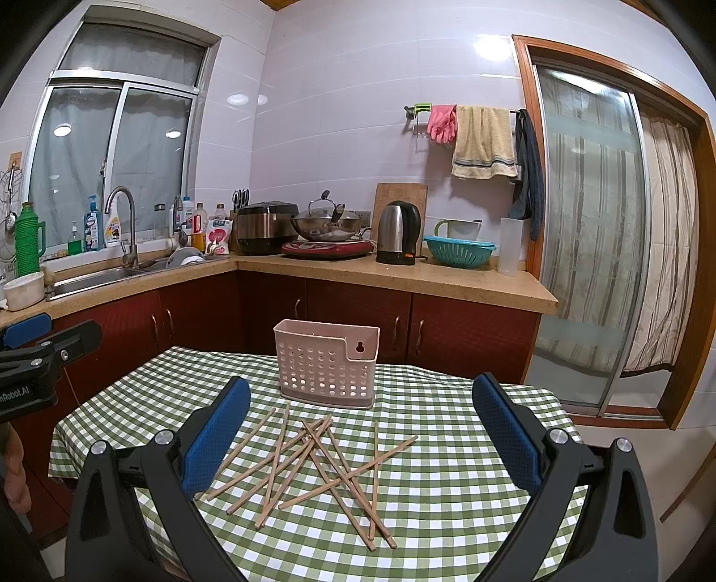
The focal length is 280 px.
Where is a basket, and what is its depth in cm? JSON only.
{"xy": [326, 362], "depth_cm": 46.8}
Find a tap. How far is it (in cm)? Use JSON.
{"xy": [130, 259], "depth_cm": 91.3}
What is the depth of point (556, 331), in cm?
127.6
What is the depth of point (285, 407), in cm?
48.0
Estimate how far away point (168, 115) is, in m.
1.10
